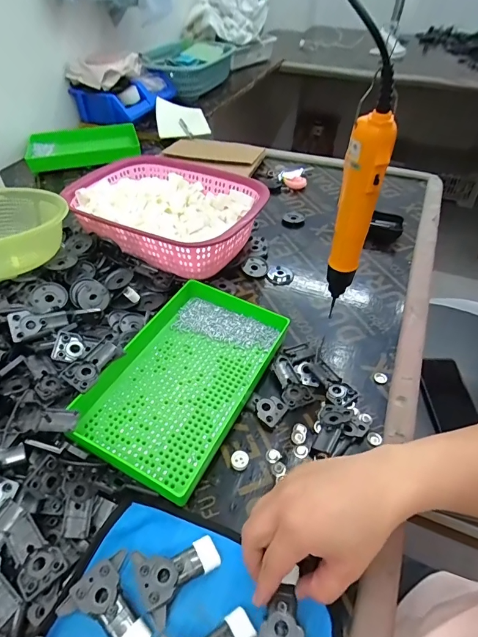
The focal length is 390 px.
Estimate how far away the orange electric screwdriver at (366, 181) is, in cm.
37.3
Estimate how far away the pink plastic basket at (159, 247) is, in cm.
64.4
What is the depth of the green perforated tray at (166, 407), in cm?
44.3
